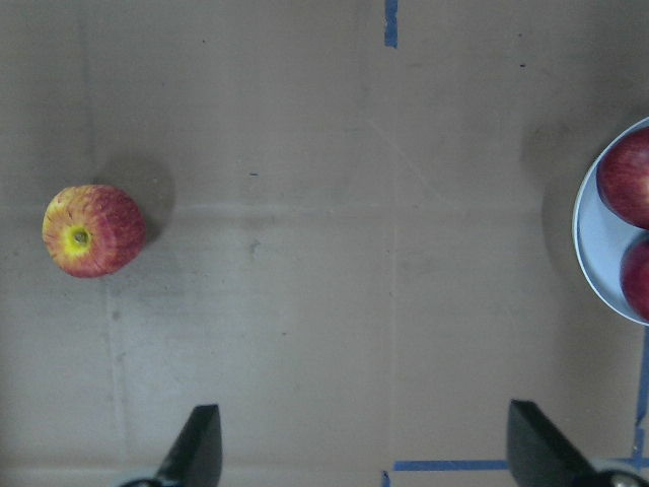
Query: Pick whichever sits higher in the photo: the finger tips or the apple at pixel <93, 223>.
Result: The apple at pixel <93, 223> is higher in the photo.
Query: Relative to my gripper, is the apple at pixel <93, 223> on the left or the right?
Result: Compared with the jaws, the apple at pixel <93, 223> is off to the left.
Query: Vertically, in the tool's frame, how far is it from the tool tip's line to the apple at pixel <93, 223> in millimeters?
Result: According to the wrist camera, the apple at pixel <93, 223> sits relative to the claw's center line at 54 mm up.
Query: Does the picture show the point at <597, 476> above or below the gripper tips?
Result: In the picture, the point at <597, 476> is below the gripper tips.
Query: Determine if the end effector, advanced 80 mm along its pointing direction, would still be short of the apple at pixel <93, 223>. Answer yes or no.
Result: Yes.
